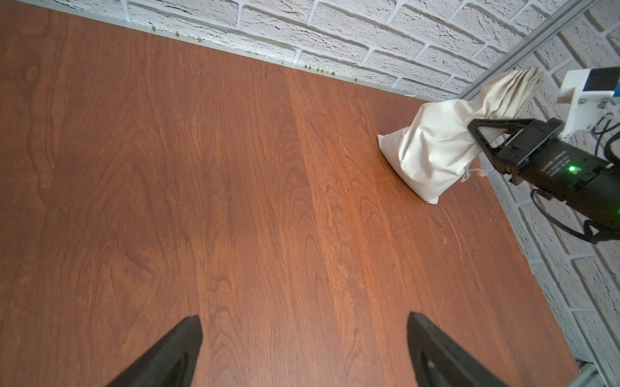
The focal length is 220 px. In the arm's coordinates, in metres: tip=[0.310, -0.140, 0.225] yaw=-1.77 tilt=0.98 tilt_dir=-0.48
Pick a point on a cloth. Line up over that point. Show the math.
Cloth: pixel (429, 151)
Spot straight below the gripper: (241, 316)
Gap right in the picture ≈ 0.287 m
Gap up in the picture ≈ 0.249 m
Picture right, in the arm's axes = (cos(yaw), sin(yaw)) = (cos(-1.77), sin(-1.77)) = (-0.198, -0.980)
Picture up, in the arm's axes = (-sin(yaw), cos(yaw)) = (0.980, -0.198)
Move = gap right · picture right + gap up · picture up = 0.287 · (-0.198, -0.980) + 0.249 · (0.980, -0.198) = (0.187, -0.331) m
Target = tip + move = (0.310, -0.140) + (0.187, -0.331) = (0.497, -0.471) m
Length of the move = √(0.187² + (-0.331)²) = 0.380 m
Lined up already (within 0.02 m)? 0.380 ≥ 0.02, so no
